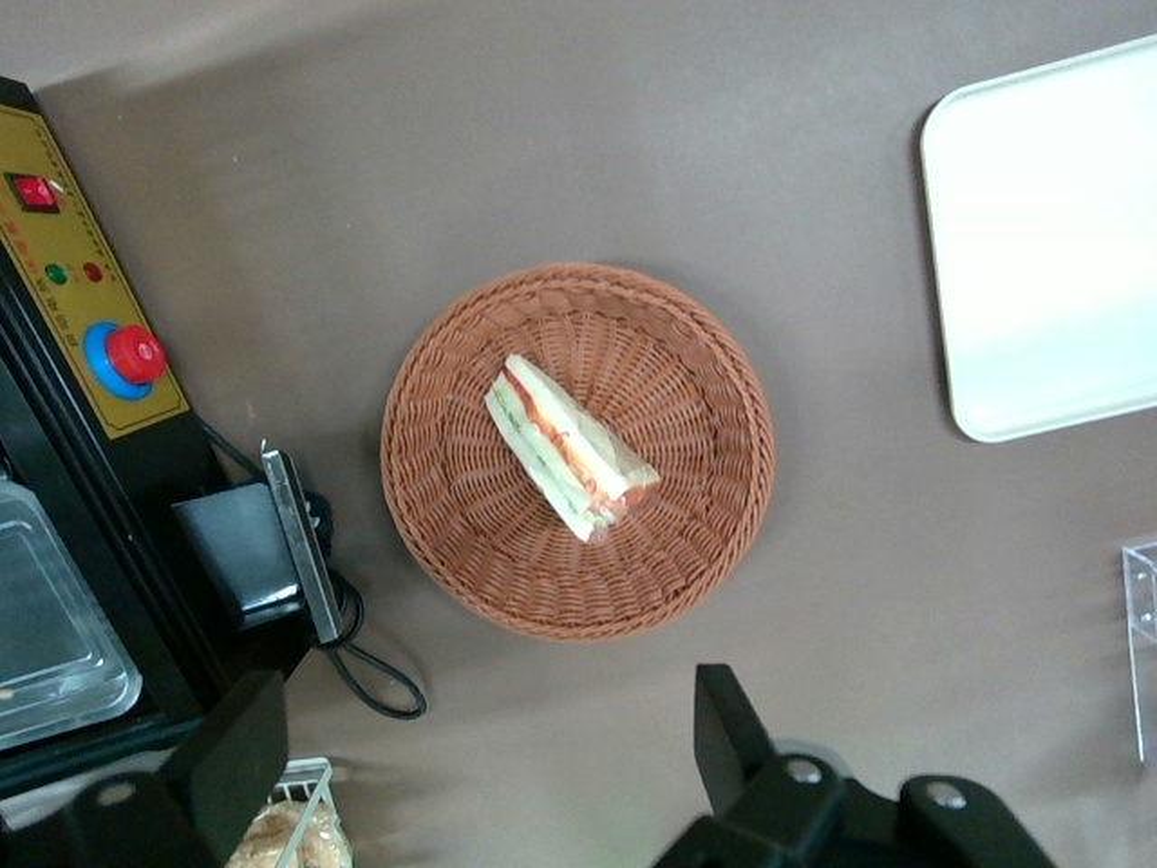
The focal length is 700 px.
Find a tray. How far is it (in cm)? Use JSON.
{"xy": [1049, 252], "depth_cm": 52.3}
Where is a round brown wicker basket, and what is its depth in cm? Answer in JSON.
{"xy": [698, 360], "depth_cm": 52.6}
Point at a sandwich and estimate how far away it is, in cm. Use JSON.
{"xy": [566, 449], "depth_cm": 48.3}
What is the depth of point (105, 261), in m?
0.518
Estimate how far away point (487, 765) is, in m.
0.665
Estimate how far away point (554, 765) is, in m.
0.663
